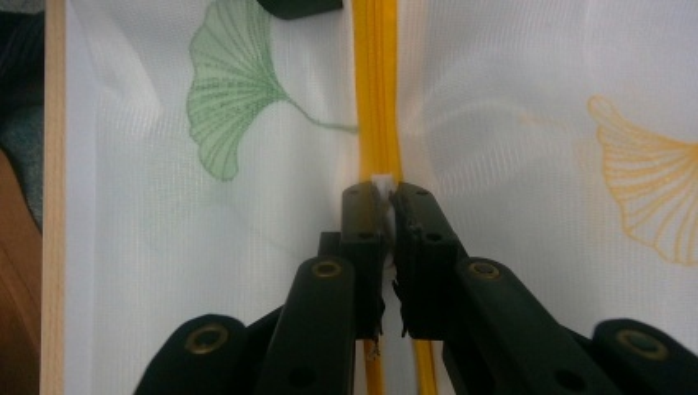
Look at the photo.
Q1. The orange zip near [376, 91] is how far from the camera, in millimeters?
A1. 102 millimeters.

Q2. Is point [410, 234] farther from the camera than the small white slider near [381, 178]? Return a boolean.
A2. False

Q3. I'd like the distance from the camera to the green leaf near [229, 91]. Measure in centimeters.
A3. 11.0 centimeters.

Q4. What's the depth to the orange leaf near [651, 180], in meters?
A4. 0.108 meters.

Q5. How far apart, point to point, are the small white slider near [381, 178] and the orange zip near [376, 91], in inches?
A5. 1.0 inches.

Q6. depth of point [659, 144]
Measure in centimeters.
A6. 12.2 centimeters.

